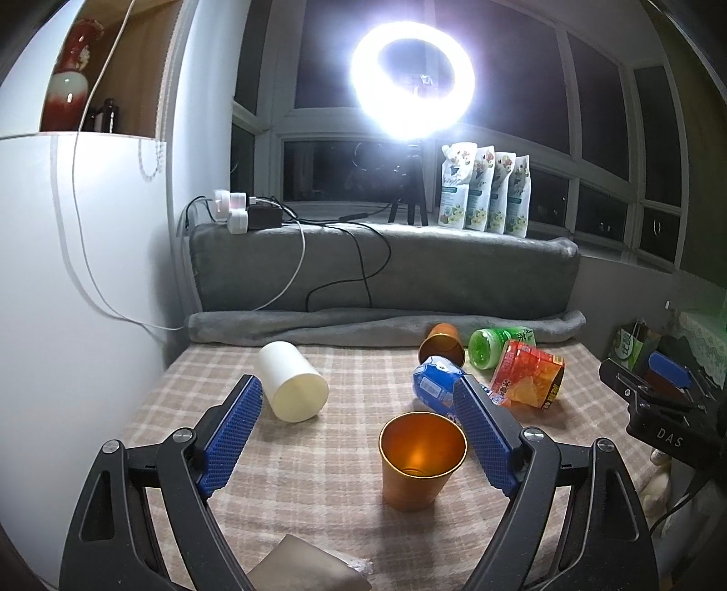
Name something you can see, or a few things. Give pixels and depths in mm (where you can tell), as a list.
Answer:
- white cup (291, 382): 295 mm
- checked tablecloth (318, 491): 228 mm
- ring light (414, 82)

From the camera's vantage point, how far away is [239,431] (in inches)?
3.41

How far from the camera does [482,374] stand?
0.409 m

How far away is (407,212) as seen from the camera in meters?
0.598

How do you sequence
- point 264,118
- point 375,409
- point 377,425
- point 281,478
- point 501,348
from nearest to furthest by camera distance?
point 281,478 → point 377,425 → point 375,409 → point 501,348 → point 264,118

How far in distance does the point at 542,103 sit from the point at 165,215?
67.92 inches

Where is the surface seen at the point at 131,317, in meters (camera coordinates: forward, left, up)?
(0.350, 0.375, -0.024)

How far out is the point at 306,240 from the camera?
0.471m

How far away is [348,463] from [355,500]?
0.160 feet

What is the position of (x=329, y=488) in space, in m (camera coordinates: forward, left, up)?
(0.233, 0.029, -0.184)

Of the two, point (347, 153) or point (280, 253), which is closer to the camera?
point (280, 253)

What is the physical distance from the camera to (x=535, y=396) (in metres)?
0.304

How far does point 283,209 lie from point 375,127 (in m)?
0.837

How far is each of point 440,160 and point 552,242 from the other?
783 mm

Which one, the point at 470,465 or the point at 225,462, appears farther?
the point at 470,465

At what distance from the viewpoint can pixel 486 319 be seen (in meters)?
0.491

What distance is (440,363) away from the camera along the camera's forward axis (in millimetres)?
339

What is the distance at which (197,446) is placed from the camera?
66mm
